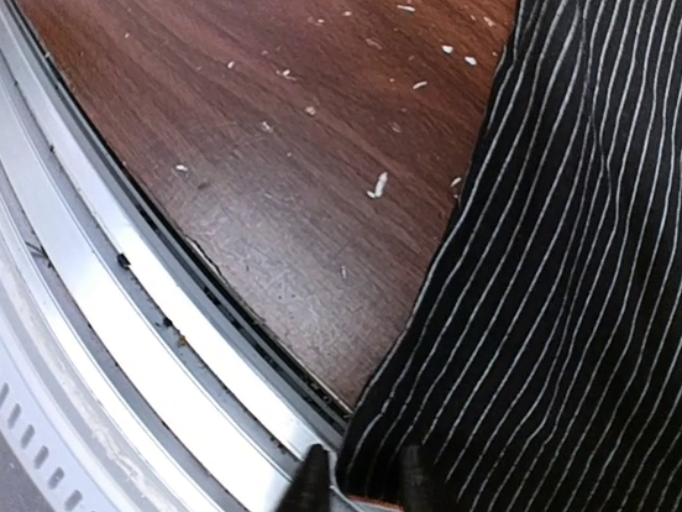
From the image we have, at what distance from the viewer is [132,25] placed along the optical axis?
13.8 cm

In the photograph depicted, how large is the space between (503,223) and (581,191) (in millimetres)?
26

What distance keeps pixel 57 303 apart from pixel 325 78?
5.06 inches

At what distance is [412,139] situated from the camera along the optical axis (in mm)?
117

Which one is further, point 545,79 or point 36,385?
point 36,385

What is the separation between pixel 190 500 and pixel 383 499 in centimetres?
6.6

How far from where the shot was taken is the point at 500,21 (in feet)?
0.371

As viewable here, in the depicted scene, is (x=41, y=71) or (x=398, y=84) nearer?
(x=398, y=84)

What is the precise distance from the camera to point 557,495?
9.9cm

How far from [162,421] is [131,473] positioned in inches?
1.08

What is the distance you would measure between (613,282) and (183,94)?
149 mm

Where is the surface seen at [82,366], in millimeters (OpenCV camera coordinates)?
(-96, 42, 132)

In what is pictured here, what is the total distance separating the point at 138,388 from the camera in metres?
0.128

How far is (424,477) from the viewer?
76 millimetres

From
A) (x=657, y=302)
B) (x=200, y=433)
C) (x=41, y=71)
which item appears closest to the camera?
(x=657, y=302)

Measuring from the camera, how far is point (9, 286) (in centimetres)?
14.1

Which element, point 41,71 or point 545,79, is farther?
point 41,71

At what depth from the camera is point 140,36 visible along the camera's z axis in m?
0.137

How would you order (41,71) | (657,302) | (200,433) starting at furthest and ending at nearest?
(41,71) → (200,433) → (657,302)

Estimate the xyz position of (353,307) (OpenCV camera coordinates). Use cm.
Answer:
(0.4, 1.4, 11.8)

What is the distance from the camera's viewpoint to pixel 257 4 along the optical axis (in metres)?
0.128

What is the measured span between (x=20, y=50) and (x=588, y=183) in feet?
0.834

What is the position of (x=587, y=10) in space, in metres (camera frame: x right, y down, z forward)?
(0.081, -0.081, 0.106)
